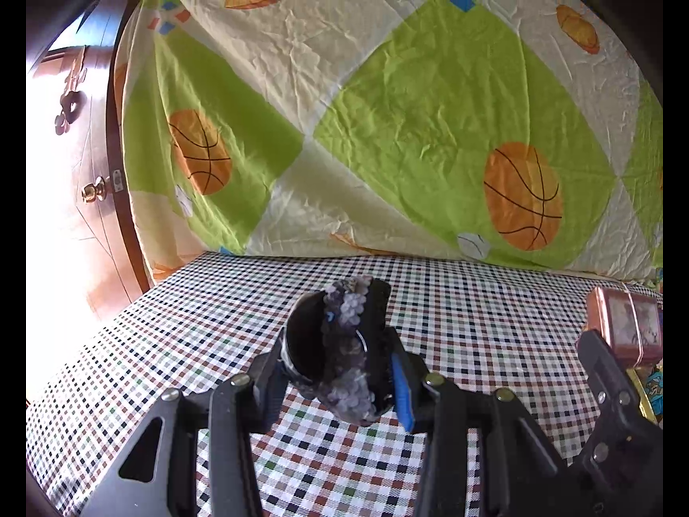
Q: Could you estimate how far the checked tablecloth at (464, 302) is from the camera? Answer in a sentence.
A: The checked tablecloth at (464, 302) is at a depth of 27.7 cm.
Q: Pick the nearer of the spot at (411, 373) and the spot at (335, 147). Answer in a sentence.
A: Measured from the camera, the closer of the spot at (411, 373) and the spot at (335, 147) is the spot at (411, 373).
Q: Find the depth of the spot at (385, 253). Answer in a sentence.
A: In camera coordinates, the spot at (385, 253) has a depth of 39.0 cm.
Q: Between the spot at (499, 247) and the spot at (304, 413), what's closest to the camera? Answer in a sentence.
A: In the depth comparison of the spot at (499, 247) and the spot at (304, 413), the closer one is the spot at (304, 413).
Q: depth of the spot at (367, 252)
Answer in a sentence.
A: The spot at (367, 252) appears at a camera distance of 39.2 cm.
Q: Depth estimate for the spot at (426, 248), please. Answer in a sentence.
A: Measured from the camera, the spot at (426, 248) is 36.7 cm away.
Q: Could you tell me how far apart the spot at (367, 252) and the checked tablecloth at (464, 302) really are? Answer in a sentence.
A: The 3D distance between the spot at (367, 252) and the checked tablecloth at (464, 302) comes to 17.5 cm.
